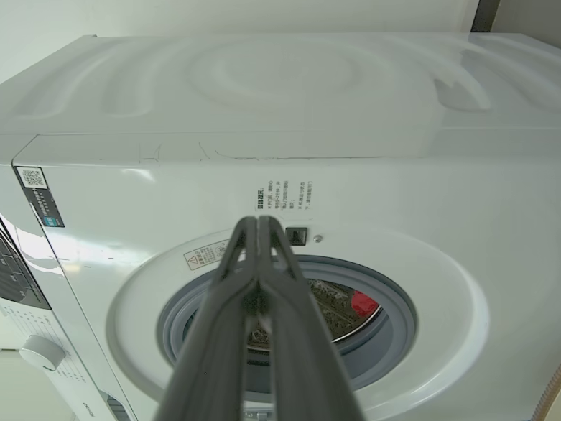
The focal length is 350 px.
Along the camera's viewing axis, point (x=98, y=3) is 0.728 m out.
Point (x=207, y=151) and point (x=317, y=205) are 0.107 m apart.
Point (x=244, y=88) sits 0.423 m from the camera.
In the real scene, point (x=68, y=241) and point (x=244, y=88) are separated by 0.259 m, point to point.
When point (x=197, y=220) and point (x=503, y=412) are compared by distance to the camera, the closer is point (x=197, y=220).
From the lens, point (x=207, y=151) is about 0.296 m away.
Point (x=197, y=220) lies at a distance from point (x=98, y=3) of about 0.695 m.
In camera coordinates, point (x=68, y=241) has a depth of 0.328 m.
